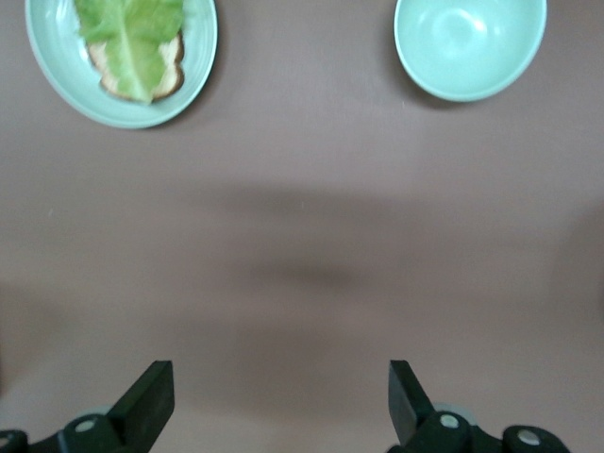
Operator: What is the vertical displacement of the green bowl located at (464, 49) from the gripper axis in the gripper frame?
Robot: 22.8 cm up.
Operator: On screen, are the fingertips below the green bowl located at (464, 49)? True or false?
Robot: True.
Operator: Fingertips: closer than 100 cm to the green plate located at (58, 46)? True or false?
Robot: True.
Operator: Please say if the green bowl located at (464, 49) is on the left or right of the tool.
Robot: Right.
